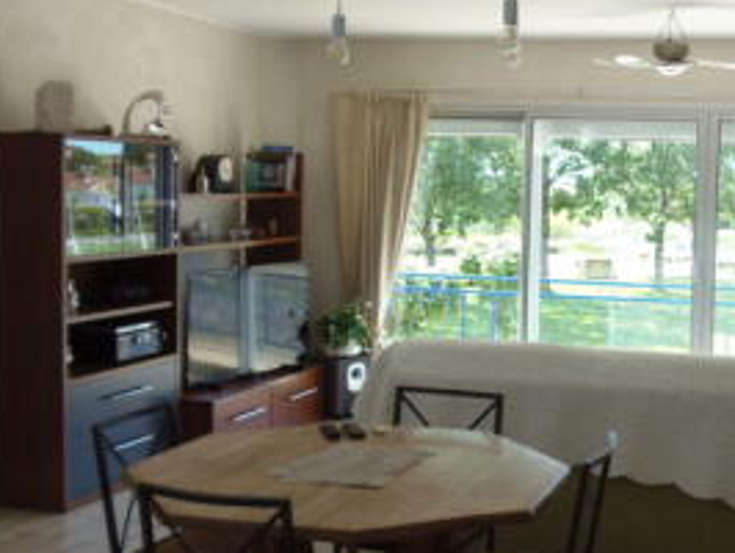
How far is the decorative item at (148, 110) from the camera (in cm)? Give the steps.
Edges: (120, 117), (169, 117)
Physical size ≈ 25.4 cm
Apparent size = 169 - 120 = 49 px
Focal length ≈ 1120 px
Distance from the camera = focal length * physical size / apparent size = 1120 * 25.4 / 49 = 580.6 cm
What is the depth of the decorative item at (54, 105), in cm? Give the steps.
Edges: (54, 79), (54, 132)
Physical size ≈ 25.1 cm
Apparent size = 132 - 79 = 53 px
Distance from the camera = focal length * physical size / apparent size = 1120 * 25.1 / 53 = 530.4 cm
